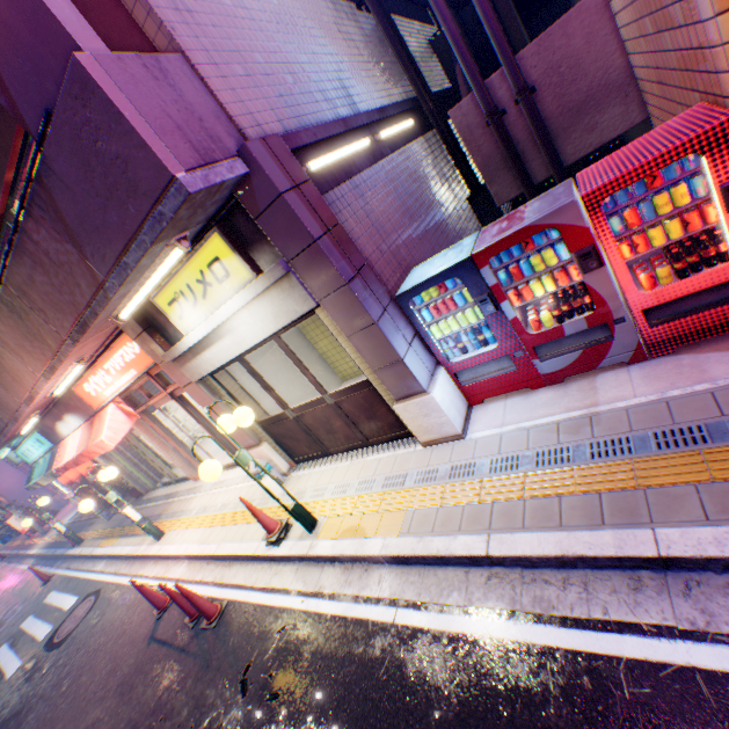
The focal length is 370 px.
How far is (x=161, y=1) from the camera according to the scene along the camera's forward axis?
372 centimetres

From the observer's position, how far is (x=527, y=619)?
3.13 m

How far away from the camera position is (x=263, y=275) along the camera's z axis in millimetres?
4601

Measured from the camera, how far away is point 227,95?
13.1 ft

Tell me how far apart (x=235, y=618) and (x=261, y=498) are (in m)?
2.30

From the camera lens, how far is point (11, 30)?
312 cm

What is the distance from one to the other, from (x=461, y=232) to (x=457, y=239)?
0.53 metres

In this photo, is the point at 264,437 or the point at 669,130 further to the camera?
the point at 264,437

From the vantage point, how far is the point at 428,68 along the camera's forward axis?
35.8ft

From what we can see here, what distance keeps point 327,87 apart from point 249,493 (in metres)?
7.71

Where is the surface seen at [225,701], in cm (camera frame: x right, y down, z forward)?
(-165, 400, 438)

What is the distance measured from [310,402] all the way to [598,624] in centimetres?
460

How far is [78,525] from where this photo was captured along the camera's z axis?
16655mm

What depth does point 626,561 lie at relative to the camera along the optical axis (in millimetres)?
2908

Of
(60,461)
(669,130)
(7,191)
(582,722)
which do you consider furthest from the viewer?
(60,461)

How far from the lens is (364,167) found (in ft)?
19.1

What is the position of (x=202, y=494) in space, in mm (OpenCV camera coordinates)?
(-4325, 3461, 9872)

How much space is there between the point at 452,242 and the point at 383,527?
579cm

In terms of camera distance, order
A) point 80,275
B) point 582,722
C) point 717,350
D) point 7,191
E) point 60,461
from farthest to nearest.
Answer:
point 60,461, point 7,191, point 80,275, point 717,350, point 582,722

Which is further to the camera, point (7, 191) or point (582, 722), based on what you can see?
point (7, 191)

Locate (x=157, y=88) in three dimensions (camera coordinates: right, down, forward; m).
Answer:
(-1.89, -2.51, 3.39)

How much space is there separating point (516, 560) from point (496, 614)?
50 cm

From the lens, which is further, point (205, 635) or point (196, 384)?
point (196, 384)
